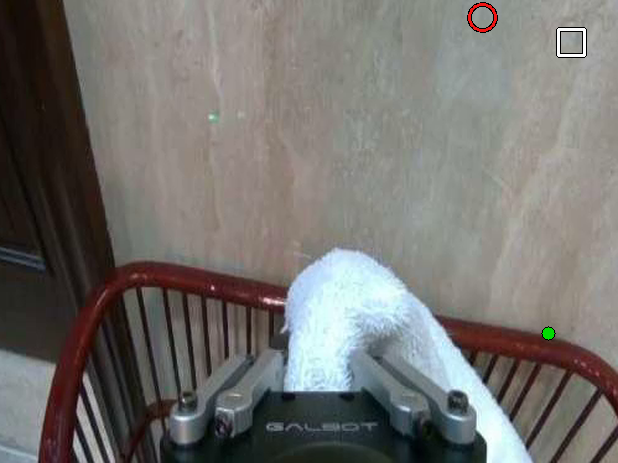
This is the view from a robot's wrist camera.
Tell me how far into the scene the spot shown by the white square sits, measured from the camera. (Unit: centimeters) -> 20.9 centimeters
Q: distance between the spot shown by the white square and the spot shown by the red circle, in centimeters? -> 4.5 centimeters
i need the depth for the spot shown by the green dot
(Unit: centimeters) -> 29.1 centimeters
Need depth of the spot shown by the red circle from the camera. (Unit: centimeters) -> 21.0 centimeters
